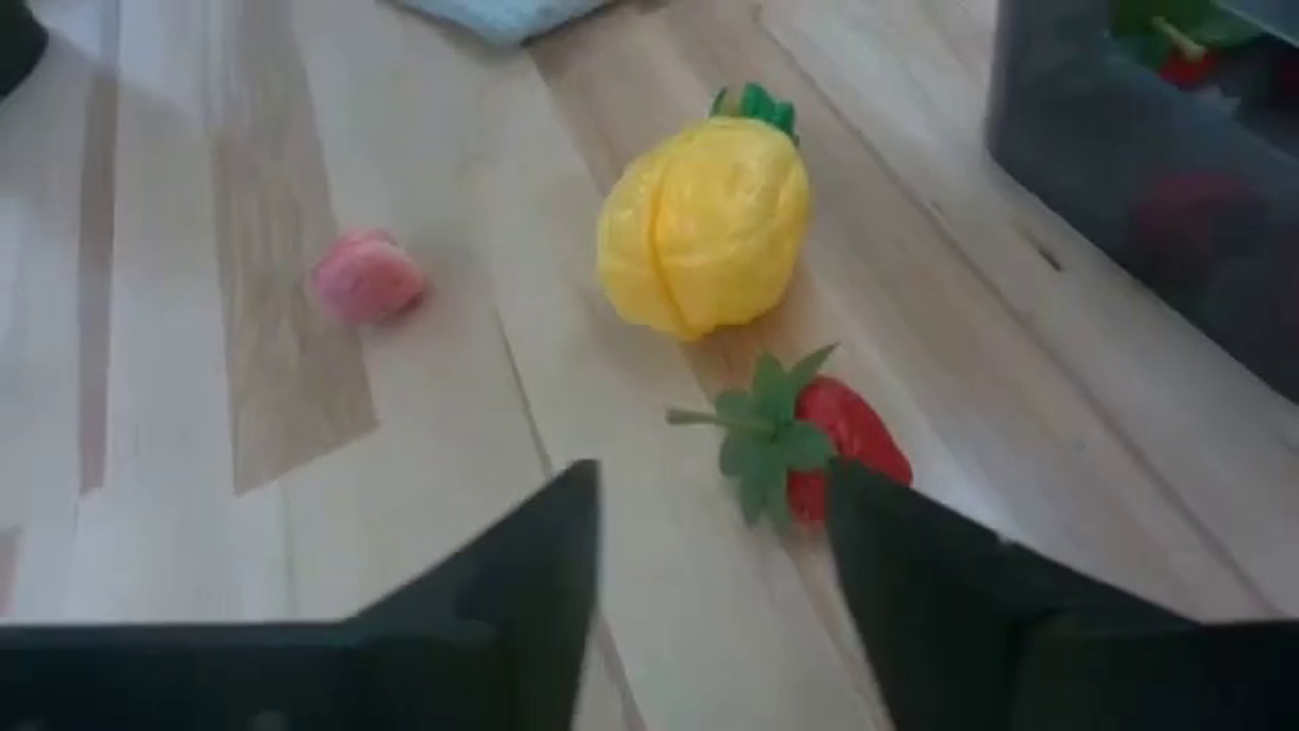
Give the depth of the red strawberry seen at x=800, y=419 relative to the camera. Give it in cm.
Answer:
14.1 centimeters
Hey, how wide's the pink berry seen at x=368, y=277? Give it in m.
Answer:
0.026 meters
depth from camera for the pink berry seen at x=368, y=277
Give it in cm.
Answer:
18.9 centimeters
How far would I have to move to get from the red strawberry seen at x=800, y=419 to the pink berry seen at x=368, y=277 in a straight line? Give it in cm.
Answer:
12.8 centimeters
